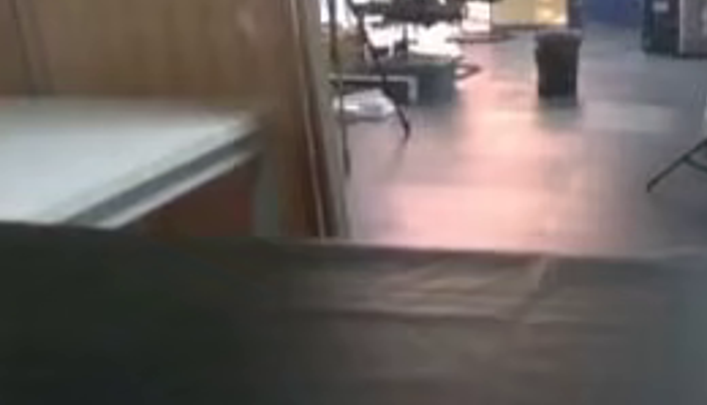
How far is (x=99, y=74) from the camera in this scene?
162.1cm

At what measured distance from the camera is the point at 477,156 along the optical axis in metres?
4.02

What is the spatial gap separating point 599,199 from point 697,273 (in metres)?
2.81

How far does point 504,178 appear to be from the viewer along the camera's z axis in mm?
3662

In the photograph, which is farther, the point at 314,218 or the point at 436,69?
the point at 436,69

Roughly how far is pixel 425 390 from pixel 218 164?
29.33 inches

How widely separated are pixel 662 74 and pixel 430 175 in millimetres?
2404

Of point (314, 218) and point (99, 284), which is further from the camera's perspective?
point (314, 218)

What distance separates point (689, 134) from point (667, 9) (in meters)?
2.37

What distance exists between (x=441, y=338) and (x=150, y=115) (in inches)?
34.71

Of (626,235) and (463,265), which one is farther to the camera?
(626,235)

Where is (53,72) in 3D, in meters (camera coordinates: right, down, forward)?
(-0.521, -0.228, 1.646)

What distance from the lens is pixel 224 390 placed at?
19.30 inches

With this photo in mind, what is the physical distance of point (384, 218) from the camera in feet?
10.82

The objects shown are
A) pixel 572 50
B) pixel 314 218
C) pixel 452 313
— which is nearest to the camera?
pixel 452 313

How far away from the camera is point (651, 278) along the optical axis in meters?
0.56

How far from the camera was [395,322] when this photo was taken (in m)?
0.54

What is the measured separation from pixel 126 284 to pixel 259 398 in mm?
211

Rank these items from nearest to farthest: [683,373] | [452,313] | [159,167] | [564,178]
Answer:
[683,373]
[452,313]
[159,167]
[564,178]

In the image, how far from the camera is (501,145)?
414.5 centimetres

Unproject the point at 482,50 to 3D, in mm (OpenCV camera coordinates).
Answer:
(927, -1073, 6305)

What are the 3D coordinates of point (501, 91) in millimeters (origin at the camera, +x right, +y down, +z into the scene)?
(900, -666, 5330)

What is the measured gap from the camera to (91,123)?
49.90 inches
